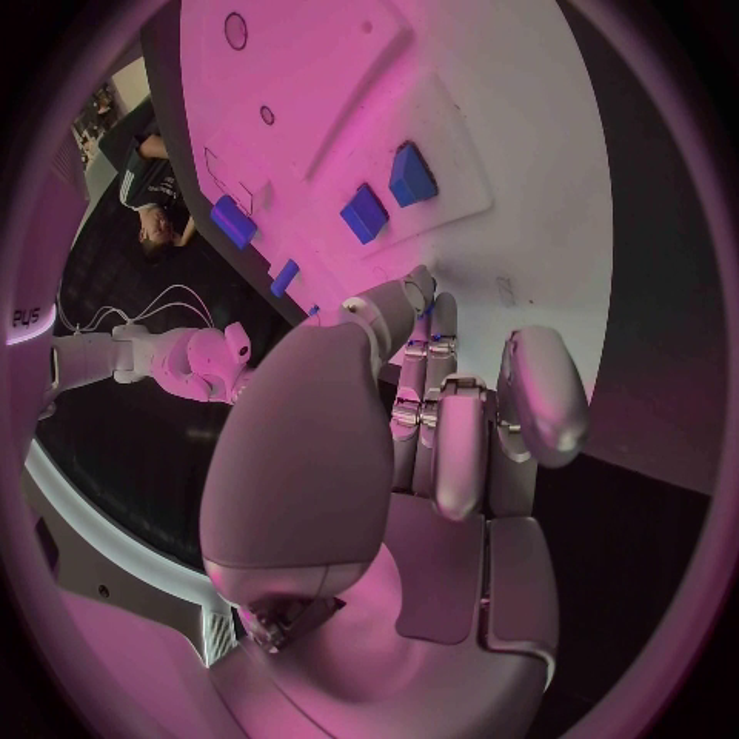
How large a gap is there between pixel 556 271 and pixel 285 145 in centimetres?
18.7

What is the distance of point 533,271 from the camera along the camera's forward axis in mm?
92

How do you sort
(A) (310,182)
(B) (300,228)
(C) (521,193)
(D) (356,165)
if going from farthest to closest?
1. (B) (300,228)
2. (A) (310,182)
3. (D) (356,165)
4. (C) (521,193)

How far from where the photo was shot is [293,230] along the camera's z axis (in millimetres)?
201

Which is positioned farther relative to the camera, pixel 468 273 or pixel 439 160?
pixel 468 273

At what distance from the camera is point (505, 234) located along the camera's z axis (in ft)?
0.291

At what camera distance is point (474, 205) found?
0.084 metres

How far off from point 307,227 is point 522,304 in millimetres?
192

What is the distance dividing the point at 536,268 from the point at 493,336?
0.217ft

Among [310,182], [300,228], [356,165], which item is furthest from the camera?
[300,228]

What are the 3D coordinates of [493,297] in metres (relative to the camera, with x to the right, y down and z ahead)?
(0.081, -0.039, 0.125)

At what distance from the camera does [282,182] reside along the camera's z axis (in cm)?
14.9

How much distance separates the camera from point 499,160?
64 mm

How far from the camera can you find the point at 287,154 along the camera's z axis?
0.120 m

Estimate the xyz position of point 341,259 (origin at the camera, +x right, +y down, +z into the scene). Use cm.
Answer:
(-3.1, -8.7, 19.5)

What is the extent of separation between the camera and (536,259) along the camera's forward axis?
0.086 metres

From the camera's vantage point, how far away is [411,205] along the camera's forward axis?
106 millimetres

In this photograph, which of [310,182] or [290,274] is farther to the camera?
[290,274]

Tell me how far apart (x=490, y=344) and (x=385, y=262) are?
102mm

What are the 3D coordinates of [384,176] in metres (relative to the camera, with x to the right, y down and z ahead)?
(0.006, -0.088, 0.100)

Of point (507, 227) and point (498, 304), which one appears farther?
point (498, 304)

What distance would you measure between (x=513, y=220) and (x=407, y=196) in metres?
0.054
